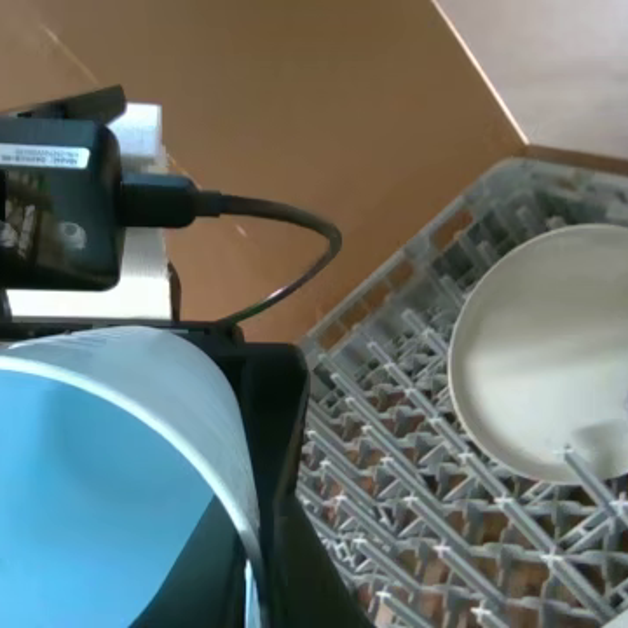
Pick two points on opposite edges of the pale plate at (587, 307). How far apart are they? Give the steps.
Actual size ≈ 18.7 cm
Edge pixels: (538, 478), (622, 226)
Size in the image = √((622 - 538)² + (478 - 226)²) = 266 px
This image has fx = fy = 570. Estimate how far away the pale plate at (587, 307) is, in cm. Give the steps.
Distance = focal length · actual size / size in the image = 570 · 18.7 / 266 = 40.1 cm
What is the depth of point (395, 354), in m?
0.705
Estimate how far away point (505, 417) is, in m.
0.418
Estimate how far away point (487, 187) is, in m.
0.697
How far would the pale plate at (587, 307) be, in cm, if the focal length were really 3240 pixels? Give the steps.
Distance = focal length · actual size / size in the image = 3240 · 18.7 / 266 = 227.8 cm
